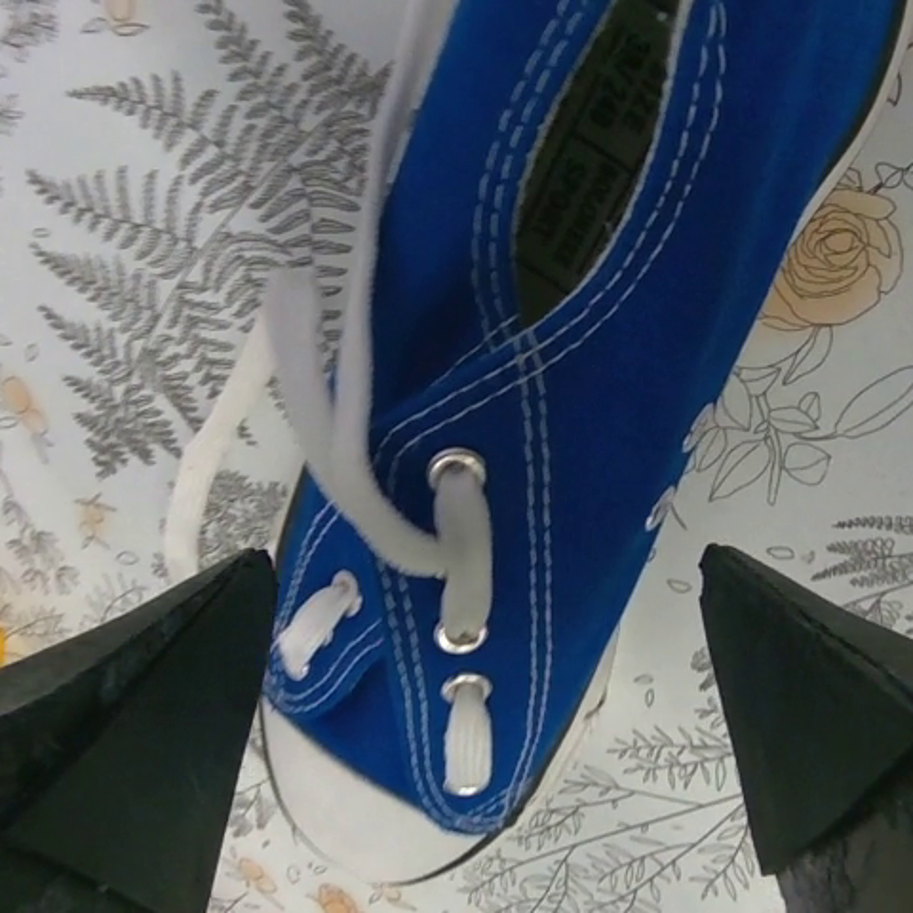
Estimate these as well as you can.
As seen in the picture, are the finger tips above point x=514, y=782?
Yes.

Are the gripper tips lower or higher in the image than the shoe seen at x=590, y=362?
Lower.

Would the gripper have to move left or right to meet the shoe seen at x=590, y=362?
Right.

